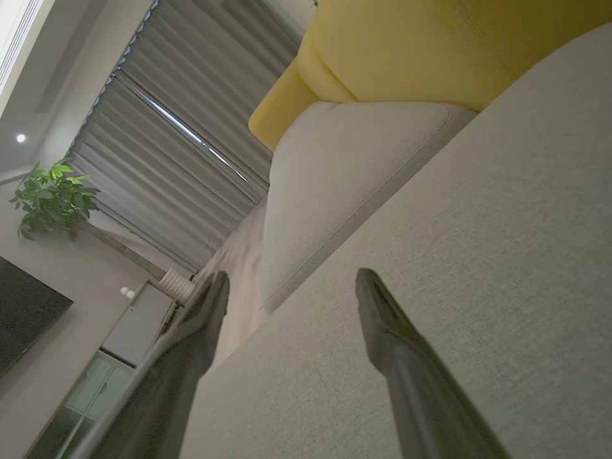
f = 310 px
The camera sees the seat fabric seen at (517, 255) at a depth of 0.213 meters.
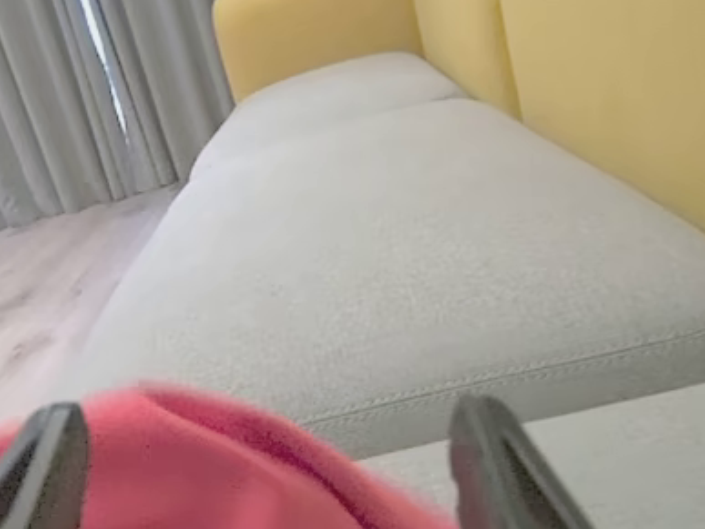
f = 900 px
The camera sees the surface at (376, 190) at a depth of 0.992 meters.
